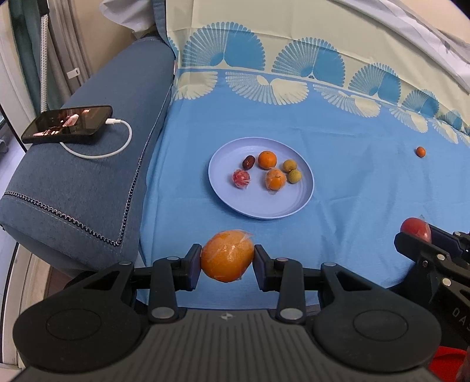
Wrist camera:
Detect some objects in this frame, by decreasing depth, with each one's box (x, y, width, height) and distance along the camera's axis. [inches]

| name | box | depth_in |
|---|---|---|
| brown date | [242, 155, 14, 15] | 16.6 |
| green fruit | [282, 159, 15, 14] | 16.6 |
| green fruit | [287, 169, 15, 15] | 16.0 |
| light purple plate | [208, 137, 106, 83] | 15.3 |
| red fruit | [232, 169, 18, 20] | 15.2 |
| black smartphone | [21, 105, 92, 39] | 9.9 |
| blue fabric sofa | [0, 37, 174, 238] | 8.4 |

